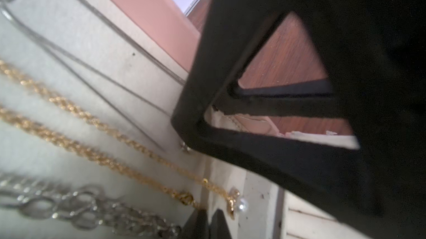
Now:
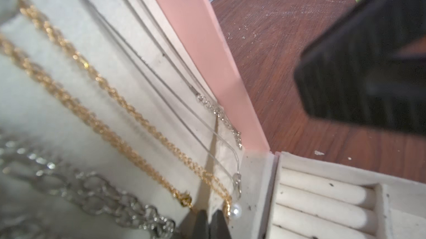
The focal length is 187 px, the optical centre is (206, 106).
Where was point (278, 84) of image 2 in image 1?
[280, 65]
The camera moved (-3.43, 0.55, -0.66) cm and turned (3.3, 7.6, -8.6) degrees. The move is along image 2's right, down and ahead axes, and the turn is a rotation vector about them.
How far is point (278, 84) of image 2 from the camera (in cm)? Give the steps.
Match in image 1: (280, 65)
Lens distortion: small
Corrected for the turn = (280, 65) rotated by (-3.3, -7.6, 8.6) degrees = (256, 87)
Disparity in x = 256 - 278 = -22 px
Pixels from centre = 256 - 206 = 50 px
Depth = (focal length · move right - pixels from centre · move ahead) / disparity = (187 · (-3.43) - 50 · (-0.66)) / (-22) = (-641.41 - (-33)) / (-22) = -608.41 / (-22) = 27.7 cm
